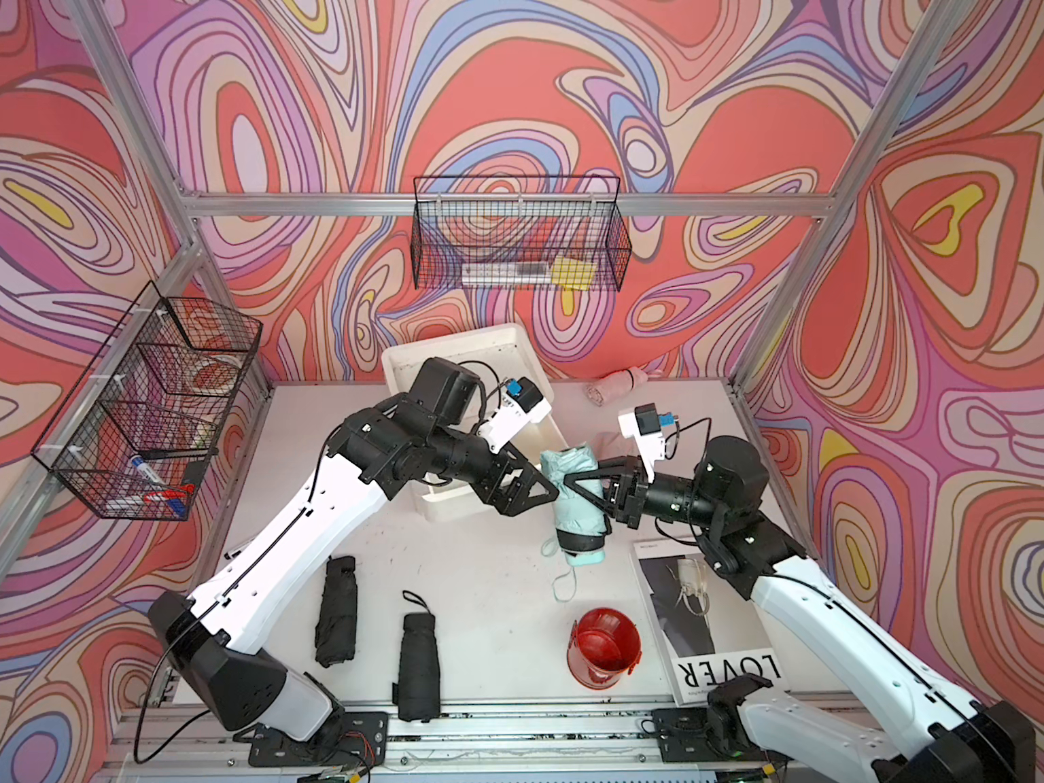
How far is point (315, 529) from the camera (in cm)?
44.0
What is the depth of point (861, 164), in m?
0.845
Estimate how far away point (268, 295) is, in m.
1.072
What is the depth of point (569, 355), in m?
1.220
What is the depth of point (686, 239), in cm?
99.3
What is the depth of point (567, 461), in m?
0.641
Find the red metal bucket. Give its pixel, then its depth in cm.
(605, 644), 82.1 cm
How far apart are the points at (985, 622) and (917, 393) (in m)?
0.324
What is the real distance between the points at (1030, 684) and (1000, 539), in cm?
17.4
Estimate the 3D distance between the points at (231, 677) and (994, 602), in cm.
90.6
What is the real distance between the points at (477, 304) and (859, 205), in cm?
72.4
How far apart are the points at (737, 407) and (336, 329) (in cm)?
97.5
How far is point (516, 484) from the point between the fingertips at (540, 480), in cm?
9.8
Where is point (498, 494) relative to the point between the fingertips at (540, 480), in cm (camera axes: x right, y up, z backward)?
-5.9, -0.7, 8.2
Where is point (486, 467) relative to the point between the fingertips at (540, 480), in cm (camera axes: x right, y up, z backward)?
-7.3, 2.4, 7.5
